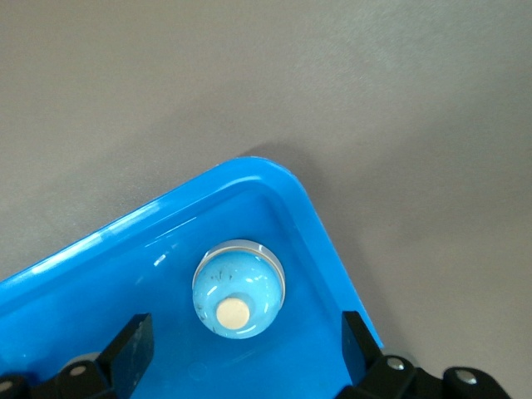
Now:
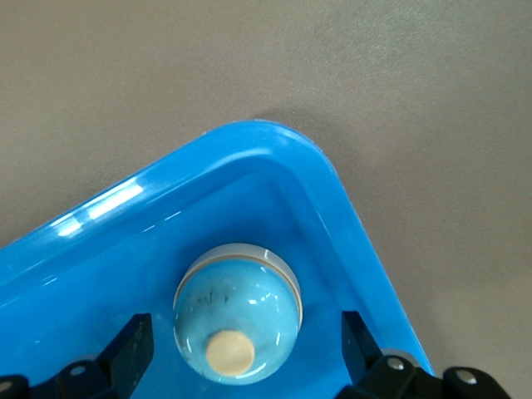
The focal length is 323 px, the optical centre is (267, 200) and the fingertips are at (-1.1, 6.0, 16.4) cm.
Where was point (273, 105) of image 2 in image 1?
[265, 141]
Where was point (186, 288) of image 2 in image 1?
[202, 269]
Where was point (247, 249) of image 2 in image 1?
[245, 244]
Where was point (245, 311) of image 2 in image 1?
[243, 286]
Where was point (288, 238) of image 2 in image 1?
[276, 236]
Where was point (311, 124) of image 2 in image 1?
[293, 155]
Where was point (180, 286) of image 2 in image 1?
[198, 269]
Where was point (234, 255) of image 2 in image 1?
[236, 248]
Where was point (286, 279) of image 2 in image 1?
[273, 265]
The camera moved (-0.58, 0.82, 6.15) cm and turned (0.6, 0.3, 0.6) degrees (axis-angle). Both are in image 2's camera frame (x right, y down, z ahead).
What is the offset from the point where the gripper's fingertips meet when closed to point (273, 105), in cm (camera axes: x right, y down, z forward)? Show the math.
Same point in image 1: (265, 141)
Lens distortion: small
With the camera's turn undone = (265, 141) rotated by (-0.6, -0.3, -0.6) degrees = (263, 145)
Disparity in y = 145 - 105 = 40 px
Pixels from centre = 145 - 200 = -55 px
Depth = (focal length * move down - pixels from centre * move ahead) / disparity = (323 * 0.82 - (-55) * 6.15) / 40 = (264.86 - (-338.25)) / 40 = 603.11 / 40 = 15.1 cm
Right of the camera = (x - centre x) * depth / focal length = (273 - 267) * 15.1 / 323 = 0.3 cm
Down from the camera = (y - centre y) * depth / focal length = (105 - 200) * 15.1 / 323 = -4.4 cm
Offset = (right, down, depth) - fingertips = (0.3, -4.4, 15.1) - (-1.1, 6.0, 16.4) = (1.4, -10.4, -1.3) cm
Between the fingers? no
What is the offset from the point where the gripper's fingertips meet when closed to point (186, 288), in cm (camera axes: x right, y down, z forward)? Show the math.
Same point in image 1: (202, 269)
Lens distortion: small
With the camera's turn undone = (202, 269) rotated by (-0.6, -0.3, -0.6) degrees = (201, 273)
Disparity in x = 201 - 186 = 15 px
Pixels from centre = 201 - 267 = -66 px
Depth = (focal length * move right - pixels from centre * move ahead) / disparity = (323 * (-0.58) - (-66) * 6.15) / 15 = (-187.34 - (-405.9)) / 15 = 218.56 / 15 = 14.6 cm
Right of the camera = (x - centre x) * depth / focal length = (186 - 267) * 14.6 / 323 = -3.7 cm
Down from the camera = (y - centre y) * depth / focal length = (288 - 200) * 14.6 / 323 = 4.0 cm
Offset = (right, down, depth) - fingertips = (-3.7, 4.0, 14.6) - (-1.1, 6.0, 16.4) = (-2.6, -2.0, -1.8) cm
Between the fingers? no
